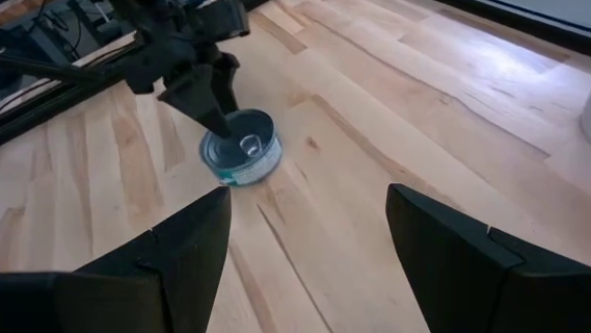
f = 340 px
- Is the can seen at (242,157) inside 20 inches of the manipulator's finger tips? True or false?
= True
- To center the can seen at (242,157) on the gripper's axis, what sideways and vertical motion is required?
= Left: 2.1 inches; down: 3.1 inches
